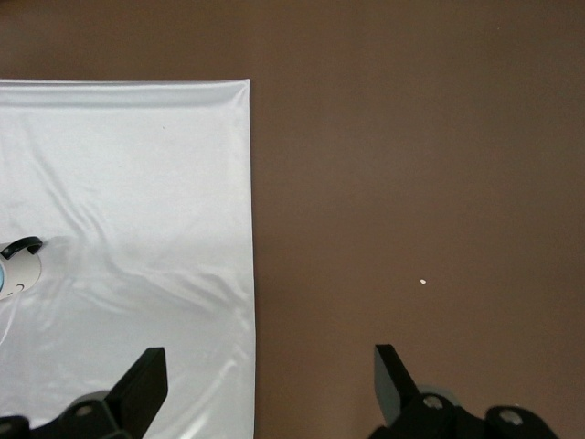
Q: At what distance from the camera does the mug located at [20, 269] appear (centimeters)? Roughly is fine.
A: ~57 centimeters
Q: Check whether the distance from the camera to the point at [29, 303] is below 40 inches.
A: yes
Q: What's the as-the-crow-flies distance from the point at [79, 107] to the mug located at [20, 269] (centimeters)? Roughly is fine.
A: ~28 centimeters
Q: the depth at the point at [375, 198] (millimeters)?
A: ~620 millimeters
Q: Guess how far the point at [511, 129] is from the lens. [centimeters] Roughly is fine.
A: ~61 centimeters
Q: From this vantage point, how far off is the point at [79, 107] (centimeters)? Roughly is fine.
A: ~60 centimeters
